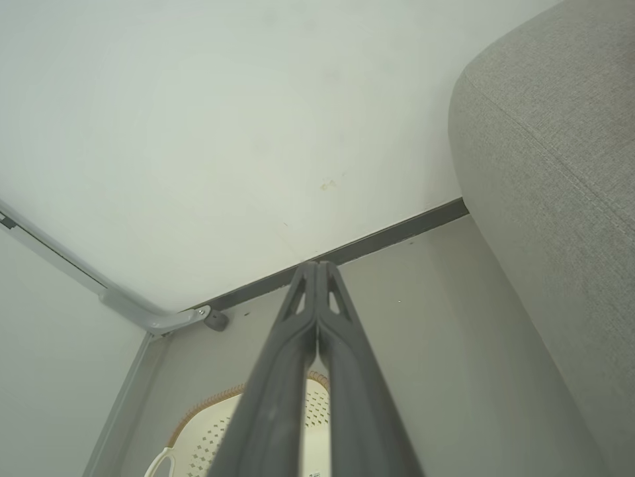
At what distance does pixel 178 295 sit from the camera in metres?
0.905

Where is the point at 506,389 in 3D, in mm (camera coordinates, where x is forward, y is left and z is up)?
(433, -273, -217)

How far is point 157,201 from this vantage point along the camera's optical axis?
70.3 cm

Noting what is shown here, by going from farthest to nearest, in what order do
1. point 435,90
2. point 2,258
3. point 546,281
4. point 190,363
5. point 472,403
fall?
point 190,363 → point 2,258 → point 435,90 → point 472,403 → point 546,281

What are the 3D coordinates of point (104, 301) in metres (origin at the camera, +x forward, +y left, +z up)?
(0.837, 0.553, -0.164)

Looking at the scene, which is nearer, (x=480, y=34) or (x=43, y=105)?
(x=480, y=34)

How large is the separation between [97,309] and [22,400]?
0.822 feet

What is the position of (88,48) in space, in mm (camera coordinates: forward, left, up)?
(519, 356, 296)

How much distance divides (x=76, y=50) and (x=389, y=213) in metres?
0.610

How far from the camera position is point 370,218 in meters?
0.710

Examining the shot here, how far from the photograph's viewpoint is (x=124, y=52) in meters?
0.523

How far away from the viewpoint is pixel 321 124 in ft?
1.909

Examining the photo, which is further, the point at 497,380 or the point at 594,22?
the point at 497,380

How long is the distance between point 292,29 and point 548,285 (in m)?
0.477

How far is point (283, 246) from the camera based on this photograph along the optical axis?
0.772 meters

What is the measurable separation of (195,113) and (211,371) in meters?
0.581

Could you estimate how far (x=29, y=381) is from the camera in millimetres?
638

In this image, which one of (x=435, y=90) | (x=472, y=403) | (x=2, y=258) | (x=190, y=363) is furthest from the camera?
(x=190, y=363)

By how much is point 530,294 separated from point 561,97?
0.184 metres

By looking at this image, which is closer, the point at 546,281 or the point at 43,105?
the point at 546,281

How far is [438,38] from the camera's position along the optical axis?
1.596ft

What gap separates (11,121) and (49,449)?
2.102 ft

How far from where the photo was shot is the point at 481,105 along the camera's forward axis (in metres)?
0.360
